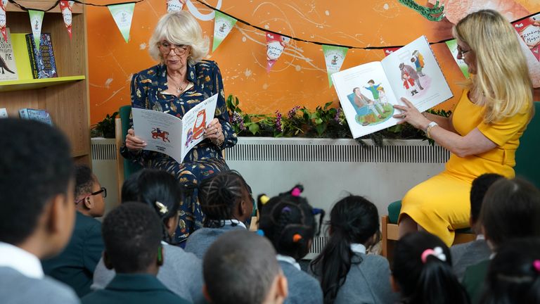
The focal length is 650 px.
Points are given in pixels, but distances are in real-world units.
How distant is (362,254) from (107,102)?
236cm

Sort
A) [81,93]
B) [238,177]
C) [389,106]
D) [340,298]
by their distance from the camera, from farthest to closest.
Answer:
[81,93] → [389,106] → [238,177] → [340,298]

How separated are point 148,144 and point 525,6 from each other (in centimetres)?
195

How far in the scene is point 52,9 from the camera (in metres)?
3.33

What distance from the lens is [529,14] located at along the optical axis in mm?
3205

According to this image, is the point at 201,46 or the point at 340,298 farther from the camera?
the point at 201,46

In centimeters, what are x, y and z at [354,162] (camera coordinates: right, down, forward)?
(45, 5, 346)

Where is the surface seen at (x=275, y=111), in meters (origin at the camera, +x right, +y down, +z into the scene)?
(0.03, -0.23, 3.71)

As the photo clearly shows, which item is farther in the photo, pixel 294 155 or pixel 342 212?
pixel 294 155

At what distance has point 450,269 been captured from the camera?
158 centimetres

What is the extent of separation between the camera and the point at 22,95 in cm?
354

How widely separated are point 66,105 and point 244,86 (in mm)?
988

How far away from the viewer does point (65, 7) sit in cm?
336

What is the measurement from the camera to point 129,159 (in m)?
3.19

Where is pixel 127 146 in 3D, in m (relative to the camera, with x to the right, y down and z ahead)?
(-0.66, -0.02, 3.05)

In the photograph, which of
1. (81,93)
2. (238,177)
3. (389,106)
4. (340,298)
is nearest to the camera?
(340,298)

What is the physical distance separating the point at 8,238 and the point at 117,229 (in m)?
0.50

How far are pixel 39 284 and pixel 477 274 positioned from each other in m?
1.09

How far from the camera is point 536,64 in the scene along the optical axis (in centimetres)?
316

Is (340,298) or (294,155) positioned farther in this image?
(294,155)

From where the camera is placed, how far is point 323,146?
3.48 metres

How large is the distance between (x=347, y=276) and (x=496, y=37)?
1.23 meters

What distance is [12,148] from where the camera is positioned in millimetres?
1033
